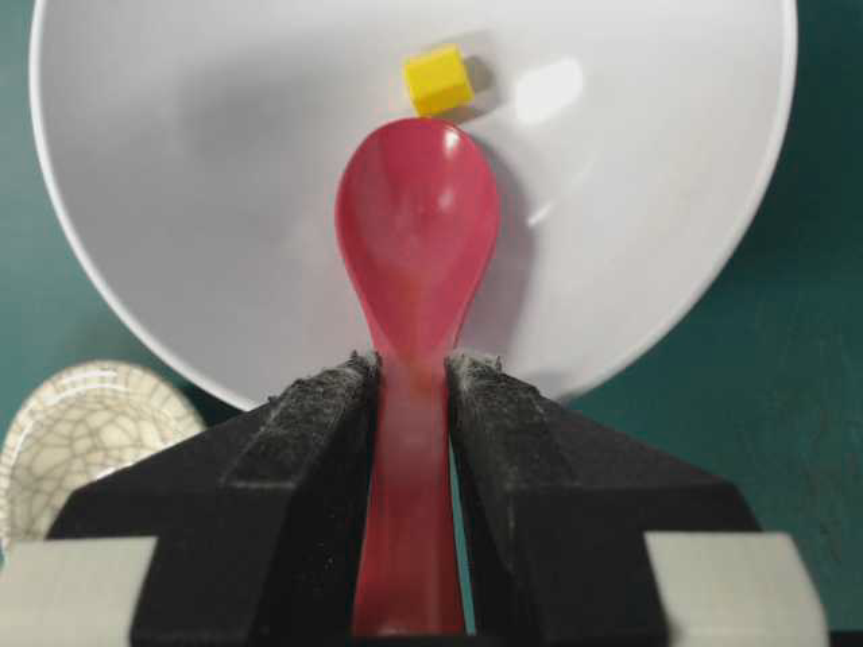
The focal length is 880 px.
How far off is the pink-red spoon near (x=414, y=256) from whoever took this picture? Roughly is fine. Roughly 19cm.
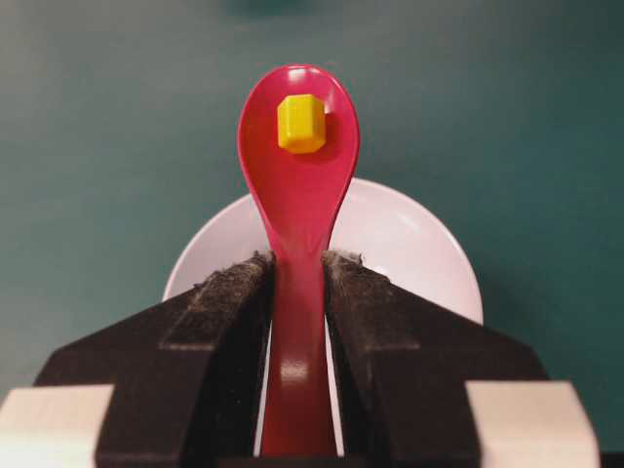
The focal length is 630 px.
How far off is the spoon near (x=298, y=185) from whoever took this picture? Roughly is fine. Roughly 15cm.
